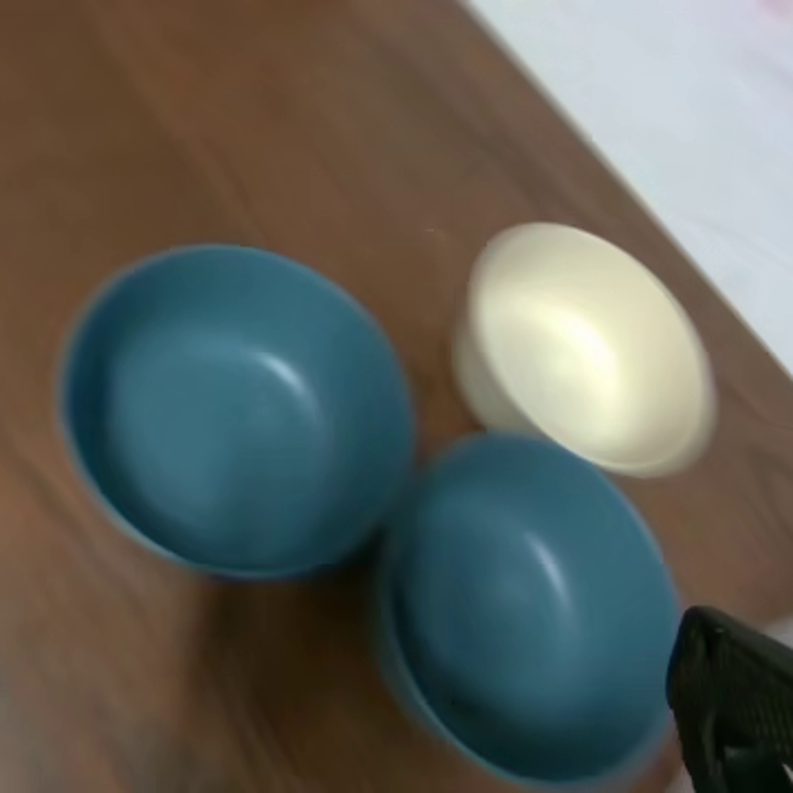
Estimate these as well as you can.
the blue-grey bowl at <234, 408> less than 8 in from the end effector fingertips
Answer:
No
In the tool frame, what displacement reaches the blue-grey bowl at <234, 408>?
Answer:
1.8 in to the left, then 4.3 in down, then 11.2 in forward
